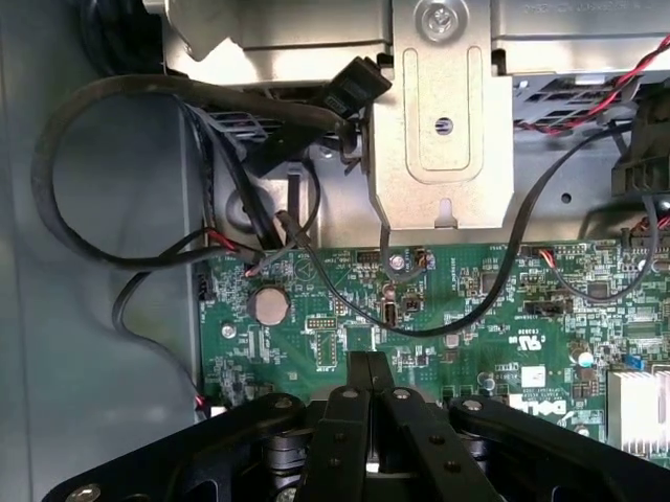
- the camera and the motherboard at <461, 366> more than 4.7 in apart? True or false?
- True.
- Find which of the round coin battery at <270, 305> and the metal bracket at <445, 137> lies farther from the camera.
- The round coin battery.
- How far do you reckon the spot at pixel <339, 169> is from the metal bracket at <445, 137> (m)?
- ~0.104 m.
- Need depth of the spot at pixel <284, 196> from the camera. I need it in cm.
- ~24.4 cm.
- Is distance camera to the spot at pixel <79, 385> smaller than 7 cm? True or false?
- False.
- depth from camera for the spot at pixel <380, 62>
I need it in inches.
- ~5.8 in.
